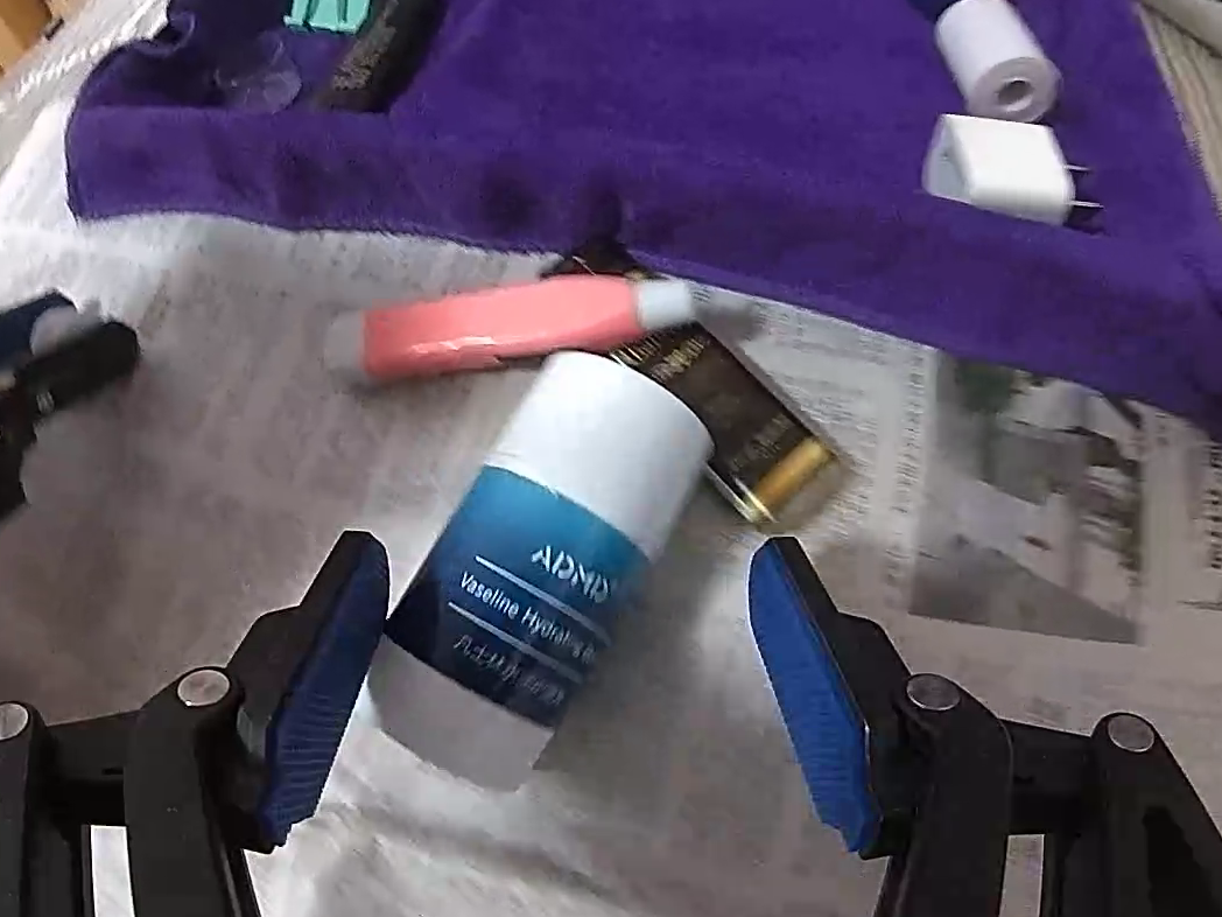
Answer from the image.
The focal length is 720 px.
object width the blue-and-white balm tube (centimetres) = 3.1
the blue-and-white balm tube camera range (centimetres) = 10.5
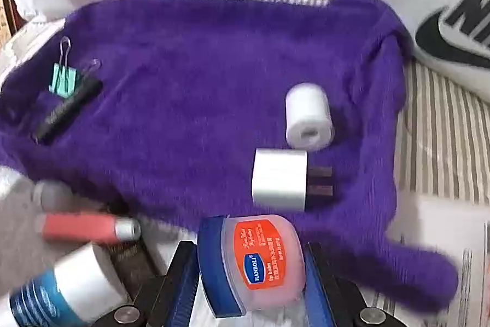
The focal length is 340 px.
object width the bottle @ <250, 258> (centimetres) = 3.5
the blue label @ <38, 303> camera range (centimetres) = 13.7
